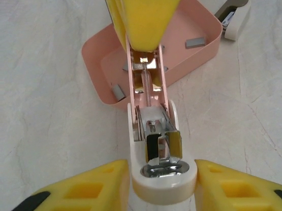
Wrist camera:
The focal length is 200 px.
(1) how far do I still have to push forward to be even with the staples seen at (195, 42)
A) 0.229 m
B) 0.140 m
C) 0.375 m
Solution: A
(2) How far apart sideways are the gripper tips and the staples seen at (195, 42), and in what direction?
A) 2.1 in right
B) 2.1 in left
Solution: A
